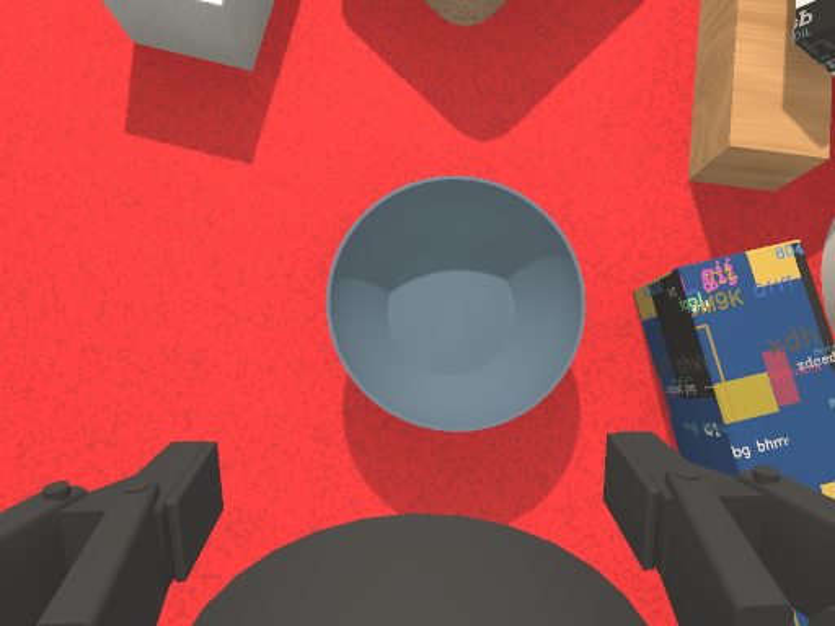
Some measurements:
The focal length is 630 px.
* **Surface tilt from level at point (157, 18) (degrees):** 90
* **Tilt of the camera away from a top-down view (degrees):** 9
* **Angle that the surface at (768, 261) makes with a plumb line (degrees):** 90
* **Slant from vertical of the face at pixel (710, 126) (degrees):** 0
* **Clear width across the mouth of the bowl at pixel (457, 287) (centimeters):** 7.9
